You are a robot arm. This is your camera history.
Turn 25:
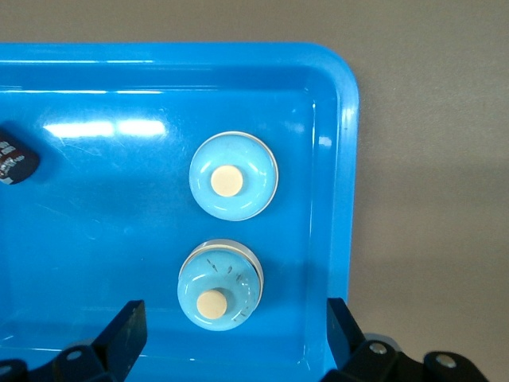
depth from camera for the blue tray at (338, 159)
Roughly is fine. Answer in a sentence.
That's 20 cm.
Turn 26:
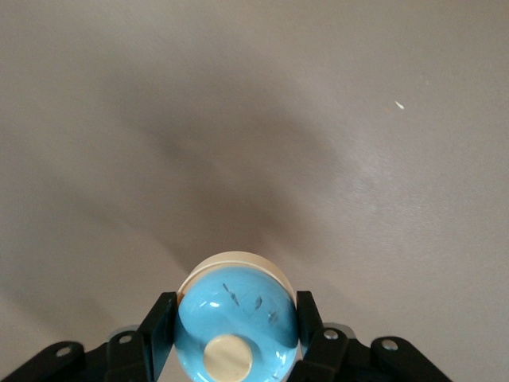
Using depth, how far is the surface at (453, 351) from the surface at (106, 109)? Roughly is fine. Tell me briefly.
About 30 cm.
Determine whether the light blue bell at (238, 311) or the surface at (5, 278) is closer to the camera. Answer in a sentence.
The closer one is the light blue bell at (238, 311).
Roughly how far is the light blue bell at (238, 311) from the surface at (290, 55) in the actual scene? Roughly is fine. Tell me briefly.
About 16 cm apart.
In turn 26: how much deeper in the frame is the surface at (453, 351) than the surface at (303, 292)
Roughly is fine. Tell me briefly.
About 7 cm.
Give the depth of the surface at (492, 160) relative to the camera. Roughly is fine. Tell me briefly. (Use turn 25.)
22 cm from the camera.
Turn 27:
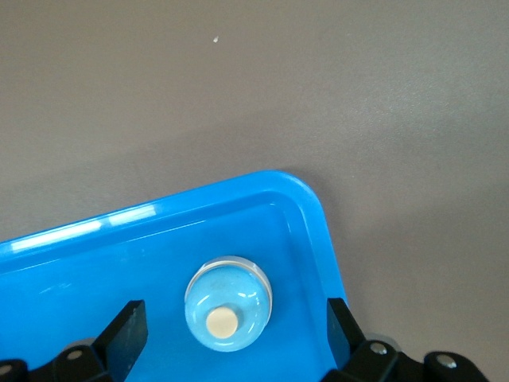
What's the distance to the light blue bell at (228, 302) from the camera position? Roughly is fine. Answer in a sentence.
The depth is 20 cm.
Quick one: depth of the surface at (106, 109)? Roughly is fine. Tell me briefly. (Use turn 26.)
Around 22 cm.
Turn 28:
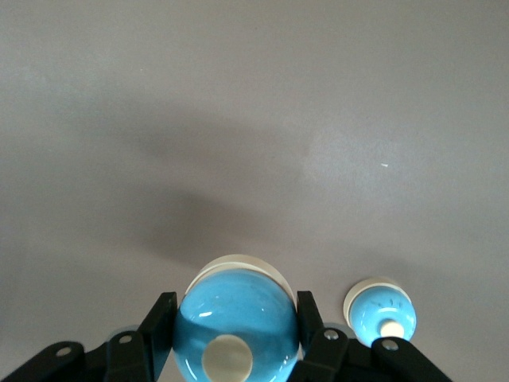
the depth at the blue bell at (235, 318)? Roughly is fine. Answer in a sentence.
It's about 13 cm away.
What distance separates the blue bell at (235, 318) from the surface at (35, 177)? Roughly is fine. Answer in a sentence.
It comes to 28 cm.
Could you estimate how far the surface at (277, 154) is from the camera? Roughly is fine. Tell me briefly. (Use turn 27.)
Maybe 23 cm.
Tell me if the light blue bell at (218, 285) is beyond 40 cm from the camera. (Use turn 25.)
no
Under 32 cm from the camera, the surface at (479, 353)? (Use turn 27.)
yes
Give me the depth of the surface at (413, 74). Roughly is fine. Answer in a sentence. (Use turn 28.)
I'd estimate 28 cm.
